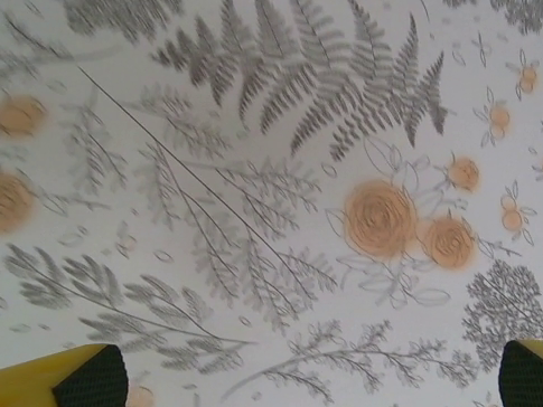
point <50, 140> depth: 202 millimeters
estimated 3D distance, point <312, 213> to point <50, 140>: 125 millimeters
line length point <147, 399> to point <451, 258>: 163 millimeters
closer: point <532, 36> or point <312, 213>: point <312, 213>
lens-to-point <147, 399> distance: 192 millimeters
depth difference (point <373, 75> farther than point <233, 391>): 37 millimeters
